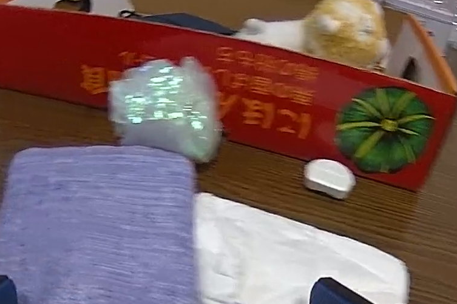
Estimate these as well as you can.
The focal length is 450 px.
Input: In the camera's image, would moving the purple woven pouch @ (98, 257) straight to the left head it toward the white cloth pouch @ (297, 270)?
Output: no
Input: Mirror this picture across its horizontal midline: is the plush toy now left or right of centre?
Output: right
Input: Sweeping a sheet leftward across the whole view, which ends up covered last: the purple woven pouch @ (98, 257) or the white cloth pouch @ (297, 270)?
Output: the purple woven pouch
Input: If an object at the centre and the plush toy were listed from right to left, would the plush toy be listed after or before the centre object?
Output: before
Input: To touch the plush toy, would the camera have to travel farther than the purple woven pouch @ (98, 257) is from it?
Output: yes
